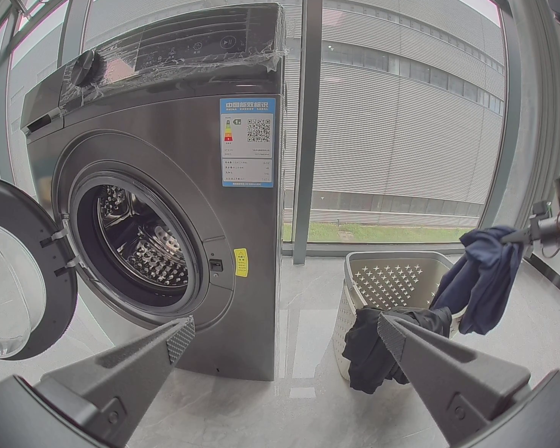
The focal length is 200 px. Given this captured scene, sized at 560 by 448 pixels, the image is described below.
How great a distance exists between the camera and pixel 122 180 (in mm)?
254

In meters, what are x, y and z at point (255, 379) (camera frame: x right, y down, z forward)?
(-0.076, 0.473, 0.503)

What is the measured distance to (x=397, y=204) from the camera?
109.6 centimetres

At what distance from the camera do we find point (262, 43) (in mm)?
167

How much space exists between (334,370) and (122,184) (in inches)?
29.51

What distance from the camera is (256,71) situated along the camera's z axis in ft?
0.606

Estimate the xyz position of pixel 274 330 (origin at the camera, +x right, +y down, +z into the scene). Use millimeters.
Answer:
(-11, 222, 379)

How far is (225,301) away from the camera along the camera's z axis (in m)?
0.348

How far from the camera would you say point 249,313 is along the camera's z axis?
35.4 cm

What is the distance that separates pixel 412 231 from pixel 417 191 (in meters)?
0.284

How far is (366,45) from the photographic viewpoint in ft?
2.329

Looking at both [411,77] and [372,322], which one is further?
[411,77]

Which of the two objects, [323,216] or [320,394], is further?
[323,216]

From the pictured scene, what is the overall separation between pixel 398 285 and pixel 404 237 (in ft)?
2.309

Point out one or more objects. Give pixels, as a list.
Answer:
- drum (138,244)
- washing machine (169,234)

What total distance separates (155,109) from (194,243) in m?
0.205

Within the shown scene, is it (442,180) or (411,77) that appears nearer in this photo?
(411,77)

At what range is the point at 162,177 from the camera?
25.4 cm
